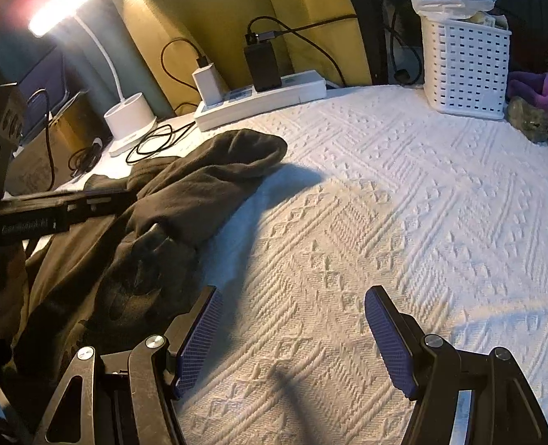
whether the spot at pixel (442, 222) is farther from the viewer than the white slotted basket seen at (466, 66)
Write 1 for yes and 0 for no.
0
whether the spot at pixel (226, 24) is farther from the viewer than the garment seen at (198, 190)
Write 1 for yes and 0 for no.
1
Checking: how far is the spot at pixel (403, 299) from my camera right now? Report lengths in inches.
5 in
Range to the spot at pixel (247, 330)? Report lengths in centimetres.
14 cm
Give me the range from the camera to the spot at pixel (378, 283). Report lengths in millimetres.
133 mm
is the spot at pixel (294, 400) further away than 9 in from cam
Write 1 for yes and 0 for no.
0
